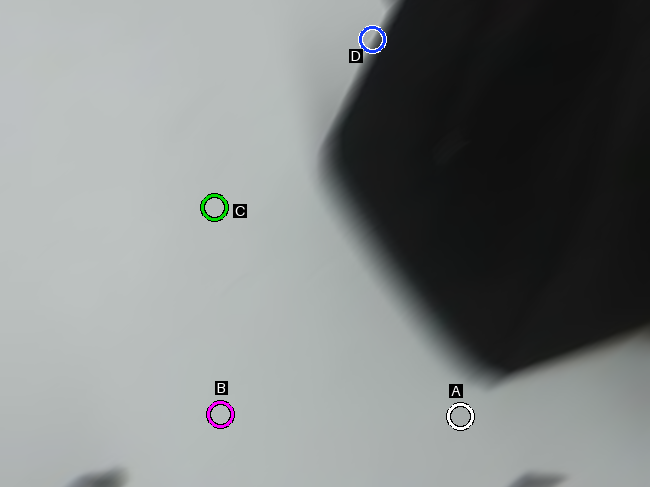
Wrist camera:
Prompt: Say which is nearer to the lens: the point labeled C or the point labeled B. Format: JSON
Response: {"answer": "point labeled B"}

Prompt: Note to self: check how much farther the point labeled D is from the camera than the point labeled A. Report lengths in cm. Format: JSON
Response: {"answer_cm": 19.4}

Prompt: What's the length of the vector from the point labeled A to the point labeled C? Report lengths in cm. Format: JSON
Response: {"answer_cm": 16.5}

